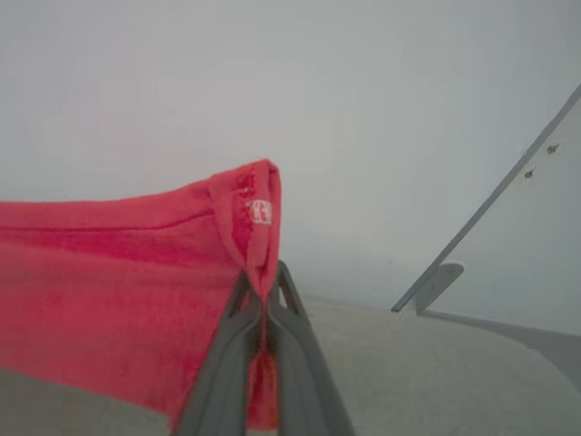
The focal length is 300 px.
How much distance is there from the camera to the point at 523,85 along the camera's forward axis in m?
0.308

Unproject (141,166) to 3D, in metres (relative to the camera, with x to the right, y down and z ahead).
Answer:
(-0.185, -0.064, 0.353)

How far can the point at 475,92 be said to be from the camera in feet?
1.020

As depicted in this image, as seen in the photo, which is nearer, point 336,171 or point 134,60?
point 134,60

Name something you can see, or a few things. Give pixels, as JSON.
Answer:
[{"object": "grey strip", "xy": [457, 238]}, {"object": "white panel", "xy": [570, 242]}, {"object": "rounded bracket", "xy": [437, 282]}]

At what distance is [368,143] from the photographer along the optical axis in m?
0.345

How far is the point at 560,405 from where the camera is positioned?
313 mm

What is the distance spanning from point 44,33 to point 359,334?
425 millimetres

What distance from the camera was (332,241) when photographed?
17.89 inches

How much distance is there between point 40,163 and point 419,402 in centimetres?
49.8

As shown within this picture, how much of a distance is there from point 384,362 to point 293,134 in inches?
9.81

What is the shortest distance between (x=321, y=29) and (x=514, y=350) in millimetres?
393

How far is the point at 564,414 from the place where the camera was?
0.306 meters

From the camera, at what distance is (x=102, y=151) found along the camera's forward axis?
0.336 m

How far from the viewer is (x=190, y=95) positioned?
29.7 centimetres

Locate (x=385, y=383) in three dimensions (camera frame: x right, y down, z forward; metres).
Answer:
(0.086, 0.151, 0.282)
